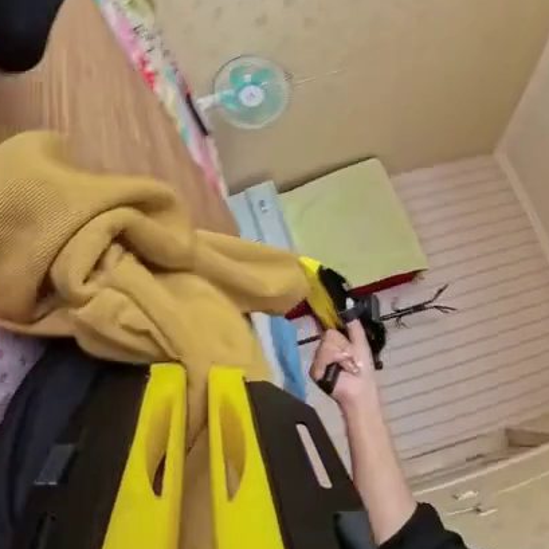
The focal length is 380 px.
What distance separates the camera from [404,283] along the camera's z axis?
2719mm

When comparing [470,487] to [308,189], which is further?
[308,189]

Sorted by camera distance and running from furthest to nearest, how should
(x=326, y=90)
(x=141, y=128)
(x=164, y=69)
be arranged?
(x=326, y=90)
(x=164, y=69)
(x=141, y=128)

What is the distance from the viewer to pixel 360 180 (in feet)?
8.745

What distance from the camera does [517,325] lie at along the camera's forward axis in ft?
8.377

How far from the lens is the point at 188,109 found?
1.566 meters

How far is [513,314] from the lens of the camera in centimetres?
257.8

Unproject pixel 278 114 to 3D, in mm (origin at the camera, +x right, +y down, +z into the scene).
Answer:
(38, -745, 1737)

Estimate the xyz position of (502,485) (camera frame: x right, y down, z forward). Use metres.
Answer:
(1.092, 0.863, 1.399)

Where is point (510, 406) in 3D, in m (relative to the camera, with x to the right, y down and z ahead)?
(1.770, 0.833, 2.412)

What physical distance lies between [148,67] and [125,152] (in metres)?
0.673

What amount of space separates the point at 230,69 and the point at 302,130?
0.801 metres

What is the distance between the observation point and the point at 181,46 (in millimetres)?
1594

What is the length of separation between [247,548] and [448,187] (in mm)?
3252

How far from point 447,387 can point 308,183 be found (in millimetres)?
1740

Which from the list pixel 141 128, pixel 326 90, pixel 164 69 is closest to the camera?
pixel 141 128

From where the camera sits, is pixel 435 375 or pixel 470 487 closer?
pixel 470 487

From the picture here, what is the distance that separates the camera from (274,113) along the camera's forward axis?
1730 mm

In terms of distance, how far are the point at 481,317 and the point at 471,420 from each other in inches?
29.05

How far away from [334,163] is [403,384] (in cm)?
160.4

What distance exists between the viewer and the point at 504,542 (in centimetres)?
87.6

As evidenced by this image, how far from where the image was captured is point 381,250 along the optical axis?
2.541 metres
